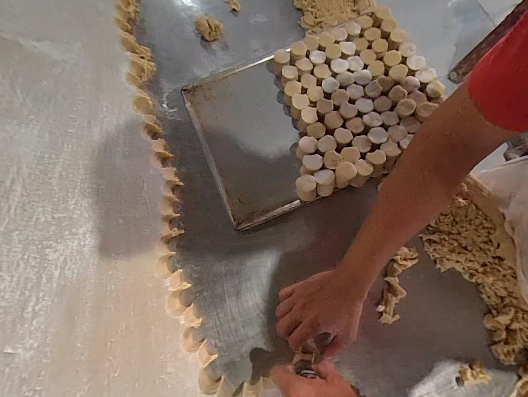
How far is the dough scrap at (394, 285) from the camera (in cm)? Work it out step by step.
Edge pixels: (407, 247), (382, 323)
True size ≈ 13.6 cm
Apparent size = sqrt((407 - 382)^2 + (323 - 247)^2) = 80 px
Focal length ≈ 250 px
Distance = focal length * true size / apparent size = 250 * 13.6 / 80 = 42.5 cm
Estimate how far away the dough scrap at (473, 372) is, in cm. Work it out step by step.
Edge pixels: (455, 380), (491, 376)
True size ≈ 5.6 cm
Apparent size = sqrt((491 - 455)^2 + (380 - 376)^2) = 36 px
Distance = focal length * true size / apparent size = 250 * 5.6 / 36 = 38.9 cm
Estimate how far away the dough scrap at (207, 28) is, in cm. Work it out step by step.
Edge pixels: (195, 28), (223, 28)
True size ≈ 6.0 cm
Apparent size = 223 - 195 = 28 px
Distance = focal length * true size / apparent size = 250 * 6.0 / 28 = 53.6 cm
